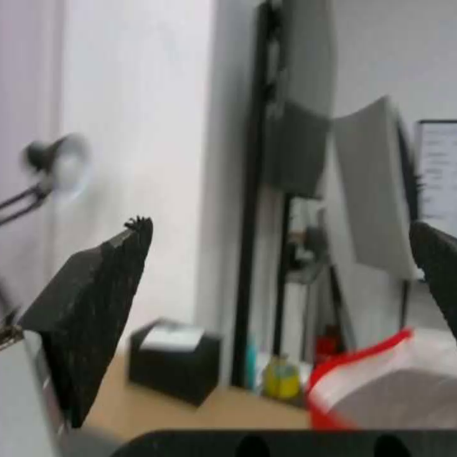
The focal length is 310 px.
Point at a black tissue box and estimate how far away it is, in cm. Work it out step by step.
Position in the image: (185, 375)
Edge pixels: (130, 344), (218, 375)
Size in the image = sqrt((218 - 130)^2 + (375 - 344)^2) = 93 px
True size ≈ 22.3 cm
Distance from the camera = focal length * true size / size in the image = 310 * 22.3 / 93 = 74.3 cm
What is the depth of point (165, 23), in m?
0.838
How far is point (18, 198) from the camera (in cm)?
81.1
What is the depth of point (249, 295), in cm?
93.7
